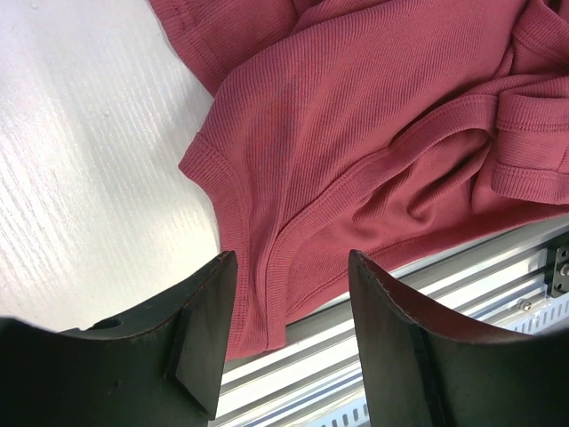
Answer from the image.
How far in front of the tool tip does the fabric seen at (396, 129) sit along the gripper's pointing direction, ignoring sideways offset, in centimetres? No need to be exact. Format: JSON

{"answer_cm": 10}

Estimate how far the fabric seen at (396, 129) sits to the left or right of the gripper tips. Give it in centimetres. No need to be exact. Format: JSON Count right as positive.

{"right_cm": 6}

